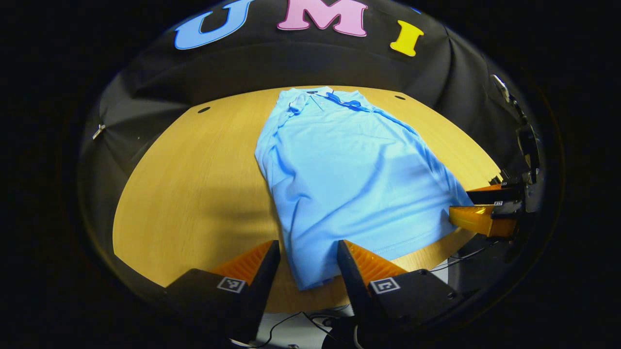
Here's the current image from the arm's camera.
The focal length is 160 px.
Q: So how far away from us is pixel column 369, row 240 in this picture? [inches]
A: 5.6
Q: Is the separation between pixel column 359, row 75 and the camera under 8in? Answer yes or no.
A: No
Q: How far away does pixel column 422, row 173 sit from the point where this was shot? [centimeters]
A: 20.4
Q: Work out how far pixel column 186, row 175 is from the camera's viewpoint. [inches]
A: 8.1
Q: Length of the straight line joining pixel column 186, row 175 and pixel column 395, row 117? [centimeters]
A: 51.7
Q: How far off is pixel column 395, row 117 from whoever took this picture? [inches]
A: 14.1
